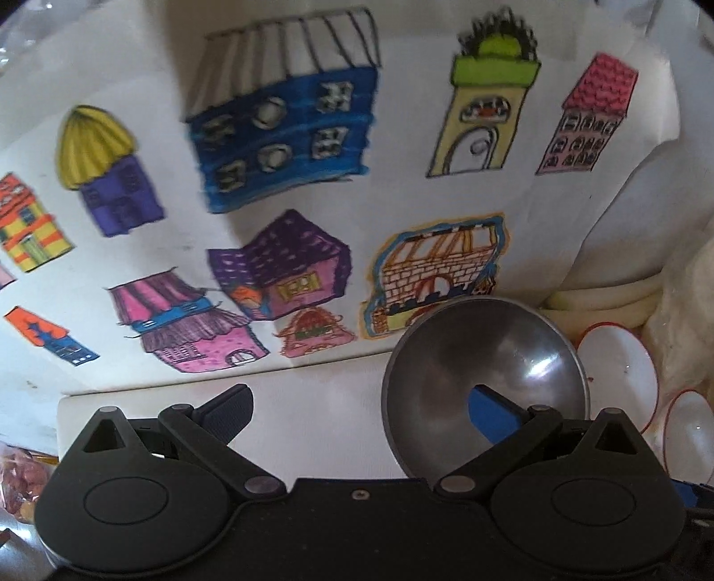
Is the point at [370, 253] at less than 35 centimeters from the camera? True or false?
true
Judging from the image, how far is the point at [535, 79] from the point at [102, 434]? Answer in a sentence.
The vector from the point at [535, 79] to the point at [102, 434] has a length of 17.3 centimeters.
camera to the point at [102, 434] distance pls
Answer in a sentence.
The point at [102, 434] appears at a camera distance of 6.8 centimeters.
distance camera the point at [594, 101]
Tell me briefly.
The point at [594, 101] is at a depth of 8.6 centimeters.
The point at [513, 357] nearer to the lens than the point at [358, 152]? True or false?
false
